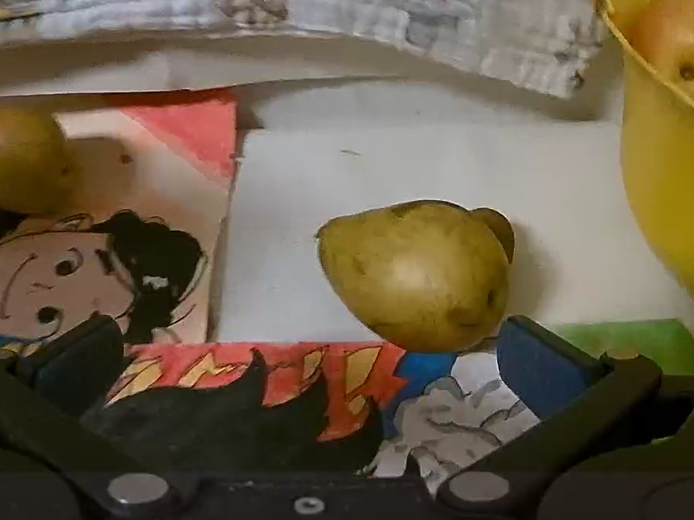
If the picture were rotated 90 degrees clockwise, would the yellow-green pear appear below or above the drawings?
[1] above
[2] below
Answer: 2
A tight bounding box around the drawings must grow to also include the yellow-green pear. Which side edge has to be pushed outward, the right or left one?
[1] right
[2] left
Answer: 1
